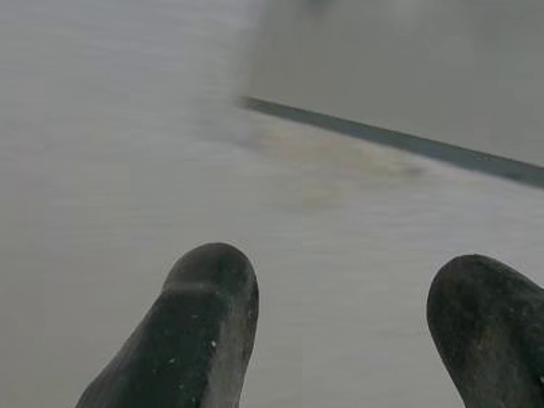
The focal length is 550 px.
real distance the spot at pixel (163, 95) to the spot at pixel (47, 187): 7.3 cm
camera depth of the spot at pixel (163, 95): 23.7 cm
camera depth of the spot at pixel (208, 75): 23.2 cm
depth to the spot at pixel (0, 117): 24.3 cm
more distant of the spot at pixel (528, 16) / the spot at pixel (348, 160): the spot at pixel (348, 160)
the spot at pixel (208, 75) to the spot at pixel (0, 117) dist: 9.2 cm
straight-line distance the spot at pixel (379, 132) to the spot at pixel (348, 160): 1.9 cm
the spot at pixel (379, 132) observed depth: 24.2 cm
